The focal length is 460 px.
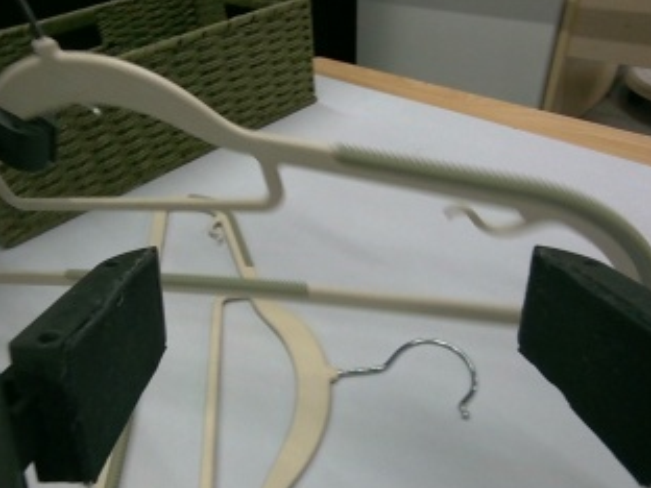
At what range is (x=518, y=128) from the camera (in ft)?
1.647

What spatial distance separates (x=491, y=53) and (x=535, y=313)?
160.0cm

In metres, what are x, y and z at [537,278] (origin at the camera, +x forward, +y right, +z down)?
(0.097, 0.044, 0.007)

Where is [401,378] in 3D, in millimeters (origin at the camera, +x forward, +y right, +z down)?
(258, 43, 76)

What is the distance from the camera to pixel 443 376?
25.7cm

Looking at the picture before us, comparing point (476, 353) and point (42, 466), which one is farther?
point (476, 353)

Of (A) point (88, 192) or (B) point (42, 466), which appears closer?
(B) point (42, 466)

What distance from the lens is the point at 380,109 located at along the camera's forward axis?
0.526 m

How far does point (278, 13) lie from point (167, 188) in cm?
21.6

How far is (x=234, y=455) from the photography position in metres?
0.230

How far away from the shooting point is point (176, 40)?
0.404 meters

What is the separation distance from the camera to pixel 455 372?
0.850ft

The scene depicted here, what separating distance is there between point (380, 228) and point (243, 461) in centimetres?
20.1

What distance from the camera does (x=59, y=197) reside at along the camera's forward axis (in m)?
0.387

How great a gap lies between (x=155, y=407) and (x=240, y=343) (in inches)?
2.43

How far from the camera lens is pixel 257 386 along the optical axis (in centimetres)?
26.0

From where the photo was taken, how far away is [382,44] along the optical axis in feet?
5.659

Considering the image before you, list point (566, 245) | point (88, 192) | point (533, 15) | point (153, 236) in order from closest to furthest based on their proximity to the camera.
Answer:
point (566, 245)
point (153, 236)
point (88, 192)
point (533, 15)

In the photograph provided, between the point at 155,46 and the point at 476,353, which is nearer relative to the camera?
the point at 476,353

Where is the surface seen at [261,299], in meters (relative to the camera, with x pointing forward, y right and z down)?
(0.304, -0.043, 0.037)

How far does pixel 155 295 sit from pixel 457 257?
0.889 ft

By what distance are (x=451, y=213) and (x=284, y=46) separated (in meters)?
0.273

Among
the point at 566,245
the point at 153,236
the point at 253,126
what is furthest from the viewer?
the point at 253,126
